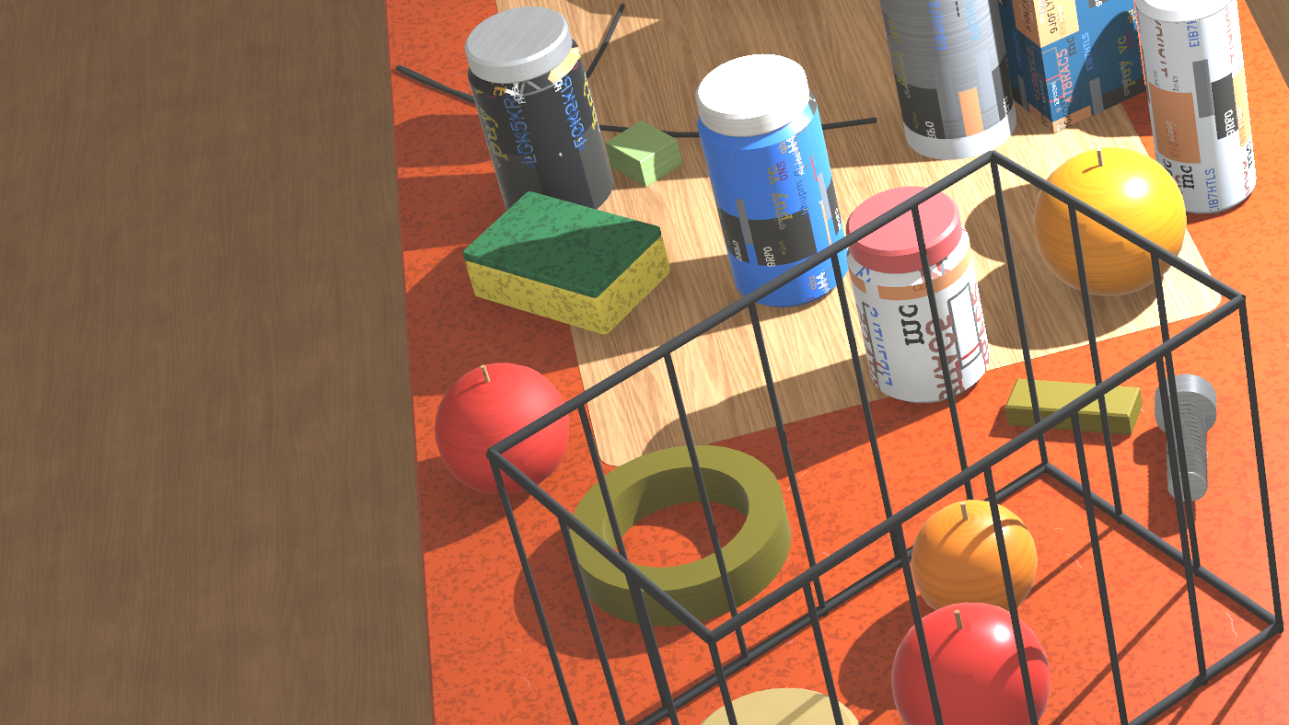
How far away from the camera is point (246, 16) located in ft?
12.53

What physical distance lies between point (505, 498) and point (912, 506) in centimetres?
20.1

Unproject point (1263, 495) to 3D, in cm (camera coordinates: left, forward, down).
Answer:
(-28.1, 143.6, 6.0)

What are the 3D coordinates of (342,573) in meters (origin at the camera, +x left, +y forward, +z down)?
(0.283, 2.962, 0.198)

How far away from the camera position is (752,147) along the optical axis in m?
1.69

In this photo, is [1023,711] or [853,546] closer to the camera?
[853,546]

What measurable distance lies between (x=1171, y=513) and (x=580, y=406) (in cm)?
33.4

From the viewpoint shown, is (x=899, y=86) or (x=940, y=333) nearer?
(x=940, y=333)

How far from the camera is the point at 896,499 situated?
1.62m

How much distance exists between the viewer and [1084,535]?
156.9cm

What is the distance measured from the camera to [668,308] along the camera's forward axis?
178.6 centimetres

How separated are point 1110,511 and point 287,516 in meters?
1.58

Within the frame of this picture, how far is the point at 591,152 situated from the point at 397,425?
1.30m

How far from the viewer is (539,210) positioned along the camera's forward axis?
72.06 inches

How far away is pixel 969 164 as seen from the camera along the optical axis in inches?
58.52

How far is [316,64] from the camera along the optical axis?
3.69m
